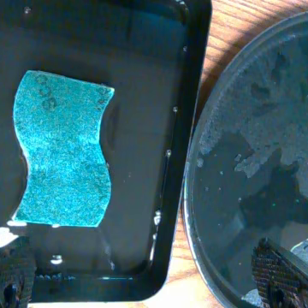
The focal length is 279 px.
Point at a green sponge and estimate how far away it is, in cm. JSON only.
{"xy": [63, 149], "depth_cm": 23.7}
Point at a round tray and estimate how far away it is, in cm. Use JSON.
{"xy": [253, 171], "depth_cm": 29.0}
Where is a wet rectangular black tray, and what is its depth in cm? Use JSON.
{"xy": [189, 128], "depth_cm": 25.1}
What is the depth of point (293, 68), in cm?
28.9
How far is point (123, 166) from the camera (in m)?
0.25
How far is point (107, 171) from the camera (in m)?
0.25
